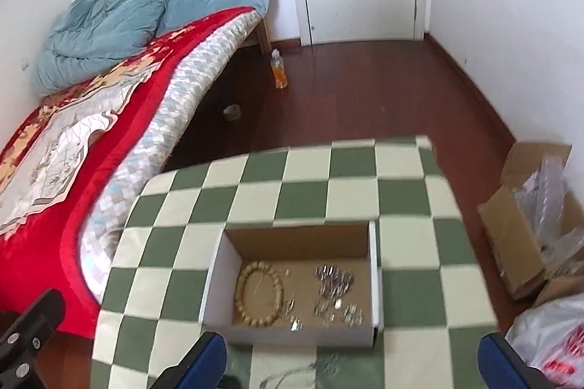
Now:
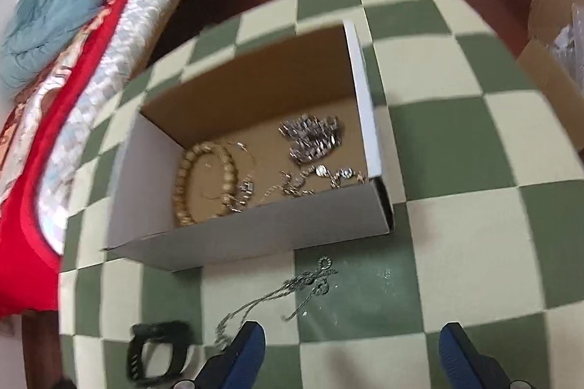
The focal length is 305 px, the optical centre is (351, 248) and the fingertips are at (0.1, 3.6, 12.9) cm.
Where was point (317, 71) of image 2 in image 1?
[345, 242]
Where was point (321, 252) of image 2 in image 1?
[332, 350]
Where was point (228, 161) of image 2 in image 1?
[278, 282]
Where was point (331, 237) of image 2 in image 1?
[340, 344]
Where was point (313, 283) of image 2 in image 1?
[326, 367]
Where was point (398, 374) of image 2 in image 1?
out of view
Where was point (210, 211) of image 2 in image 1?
[263, 313]
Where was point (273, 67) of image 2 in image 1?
[320, 236]
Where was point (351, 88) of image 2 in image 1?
[362, 254]
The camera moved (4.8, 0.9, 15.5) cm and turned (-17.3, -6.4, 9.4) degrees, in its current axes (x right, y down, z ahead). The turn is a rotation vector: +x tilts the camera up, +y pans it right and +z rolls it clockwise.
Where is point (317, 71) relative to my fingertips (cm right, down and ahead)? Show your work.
Match in image 1: (345, 242)
Lens distortion: too large to triangulate
Depth by eye: about 18.9 cm
Right of the camera: about -2.4 cm
Down from the camera: about -12.6 cm
Offset = (right, down, depth) - fingertips = (-2.4, -12.6, 18.9) - (0.1, 3.6, 12.9) = (-2.5, -16.2, 6.0) cm
Between the fingers? no
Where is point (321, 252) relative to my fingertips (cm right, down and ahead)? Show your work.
Match in image 1: (332, 350)
Lens distortion: small
Corrected for the turn = (332, 350) rotated by (17.3, 6.4, -9.4) degrees = (375, 254)
Disparity in x = 375 - 321 = 54 px
Pixels from centre = 375 - 351 = 24 px
Depth = (focal length * move right - pixels from centre * move ahead) / disparity = (305 * 4.8 - 24 * 15.5) / 54 = (1464 - 372) / 54 = 1092 / 54 = 20.2 cm
Right of the camera = (x - centre x) * depth / focal length = (321 - 351) * 20.2 / 305 = -2.0 cm
Down from the camera = (y - centre y) * depth / focal length = (252 - 248) * 20.2 / 305 = 0.3 cm
Offset = (right, down, depth) - fingertips = (-2.0, 0.3, 20.2) - (0.1, 3.6, 12.9) = (-2.1, -3.3, 7.3) cm
Between the fingers? no
